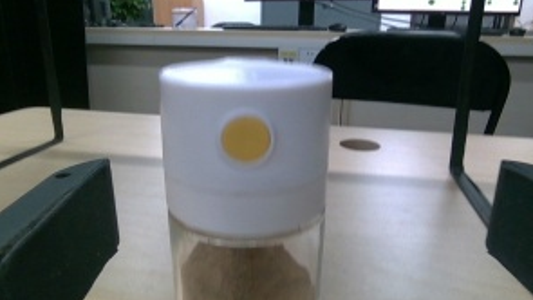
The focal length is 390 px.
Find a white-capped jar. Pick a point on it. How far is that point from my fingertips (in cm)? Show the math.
Where the fingertips would meet: at (295, 169), depth: about 11.2 cm
White-capped jar: at (244, 107), depth: about 11.2 cm
Forward = object depth - fingertip depth = 11.2 - 11.2 = 0.0 cm
Right of the fingertips: about -1.4 cm
Down from the fingertips: about -1.8 cm
Total distance = sqrt(forward^2 + right^2 + down^2) = sqrt(0.0^2 + (-1.4)^2 + (-1.8)^2) = 2.3 cm
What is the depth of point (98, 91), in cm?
177.9
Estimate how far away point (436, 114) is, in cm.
142.7
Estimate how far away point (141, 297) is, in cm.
21.7
